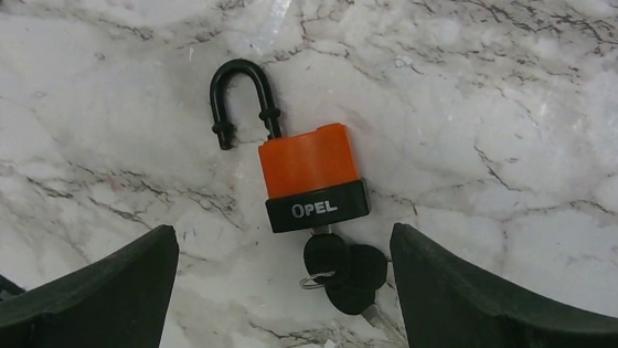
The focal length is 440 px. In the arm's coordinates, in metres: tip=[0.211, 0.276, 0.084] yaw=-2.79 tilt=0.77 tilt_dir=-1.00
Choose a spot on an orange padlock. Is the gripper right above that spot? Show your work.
Orange padlock: at (316, 188)
Where the gripper would land: (307, 212)
Offset right in the picture ≈ 0.004 m
Offset up in the picture ≈ 0.011 m
Picture right, in the arm's axes = (cos(yaw), sin(yaw)) = (cos(-2.79), sin(-2.79)) = (-0.939, -0.344)
Picture up, in the arm's axes = (-sin(yaw), cos(yaw)) = (0.344, -0.939)
Move = offset right × picture right + offset up × picture up = 0.004 × (-0.939, -0.344) + 0.011 × (0.344, -0.939) = (0.000, -0.012) m
New position = tip + move = (0.211, 0.276) + (0.000, -0.012) = (0.211, 0.264) m
Length of the move = √(0.000² + (-0.012)²) = 0.012 m
Lined up (within 0.02 m)? 0.012 < 0.02, so yes
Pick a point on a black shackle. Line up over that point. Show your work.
Black shackle: at (223, 127)
Where the gripper would land: (307, 212)
Offset right in the picture ≈ -0.045 m
Offset up in the picture ≈ 0.038 m
Picture right, in the arm's axes = (cos(yaw), sin(yaw)) = (cos(-2.79), sin(-2.79)) = (-0.939, -0.344)
Picture up, in the arm's axes = (-sin(yaw), cos(yaw)) = (0.344, -0.939)
Move = offset right × picture right + offset up × picture up = -0.045 × (-0.939, -0.344) + 0.038 × (0.344, -0.939) = (0.055, -0.020) m
New position = tip + move = (0.211, 0.276) + (0.055, -0.020) = (0.266, 0.256) m
Length of the move = √(0.055² + (-0.020)²) = 0.059 m
Lined up to begin with (within 0.02 m)? 0.059 ≥ 0.02, so no
